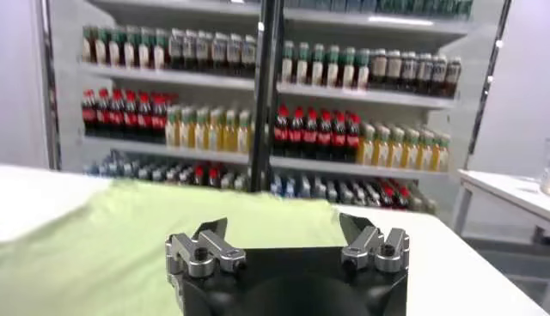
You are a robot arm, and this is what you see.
How far is it from the surface at (68,297) over to the surface at (20,110), in m? A rough figure will do. Number only.
Answer: 1.8
How far is it from the surface at (490,281) over to the surface at (56,15), in m? A rough figure will do. Number only.
Answer: 1.7
How far is it from the surface at (92,297) over to the surface at (516,55), in m? A rough figure will do. Number only.
Answer: 2.1
Let me know the depth of the surface at (5,139). I need it in m. A rough figure will do. Number only.
Answer: 1.5
is the surface at (68,297) further away than 0.4 meters from cam
Answer: Nope
what depth is the surface at (92,297) at
I need it in m. A rough figure will do. Number only.
Answer: 0.3
